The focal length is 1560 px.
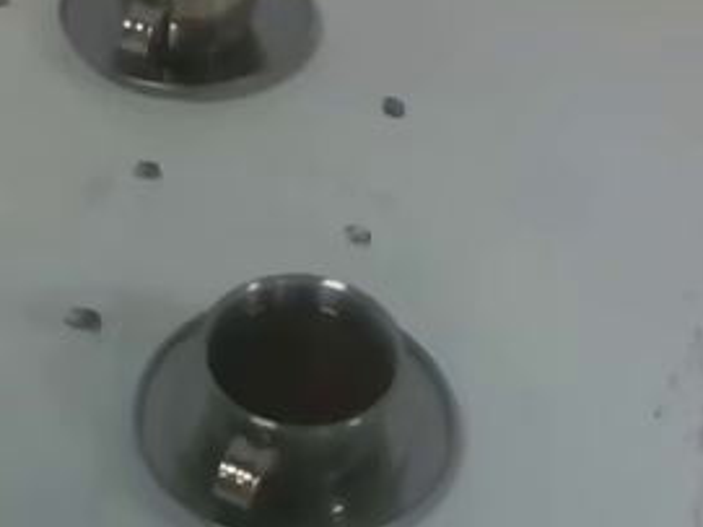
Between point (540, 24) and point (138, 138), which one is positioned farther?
point (540, 24)

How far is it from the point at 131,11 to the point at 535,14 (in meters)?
0.160

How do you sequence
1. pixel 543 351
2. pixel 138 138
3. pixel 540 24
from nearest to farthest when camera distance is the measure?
1. pixel 543 351
2. pixel 138 138
3. pixel 540 24

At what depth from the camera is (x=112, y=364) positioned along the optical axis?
0.479 meters

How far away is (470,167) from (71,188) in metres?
0.139

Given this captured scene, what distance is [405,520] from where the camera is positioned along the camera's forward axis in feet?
1.456

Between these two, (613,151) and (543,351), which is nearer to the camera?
(543,351)

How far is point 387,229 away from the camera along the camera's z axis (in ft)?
1.752

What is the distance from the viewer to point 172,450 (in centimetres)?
44.6

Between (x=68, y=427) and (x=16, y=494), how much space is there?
2.9cm

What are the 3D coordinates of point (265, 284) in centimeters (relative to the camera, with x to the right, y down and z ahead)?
(-2.5, 0.6, 45.7)

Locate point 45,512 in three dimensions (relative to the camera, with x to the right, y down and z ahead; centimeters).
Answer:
(-8.7, 7.1, 43.5)

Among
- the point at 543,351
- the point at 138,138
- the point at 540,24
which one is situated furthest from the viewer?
the point at 540,24

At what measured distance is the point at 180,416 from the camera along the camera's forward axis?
1.476 ft

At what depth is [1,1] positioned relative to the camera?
608 millimetres

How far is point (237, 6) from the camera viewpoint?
22.51 inches

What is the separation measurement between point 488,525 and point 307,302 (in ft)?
0.270

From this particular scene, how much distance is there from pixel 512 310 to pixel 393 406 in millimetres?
84

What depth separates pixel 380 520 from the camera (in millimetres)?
440

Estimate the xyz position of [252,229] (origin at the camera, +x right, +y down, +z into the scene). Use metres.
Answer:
(-0.033, -0.012, 0.529)

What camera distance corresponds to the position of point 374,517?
440mm

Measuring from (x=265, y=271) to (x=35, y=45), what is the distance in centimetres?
14.6
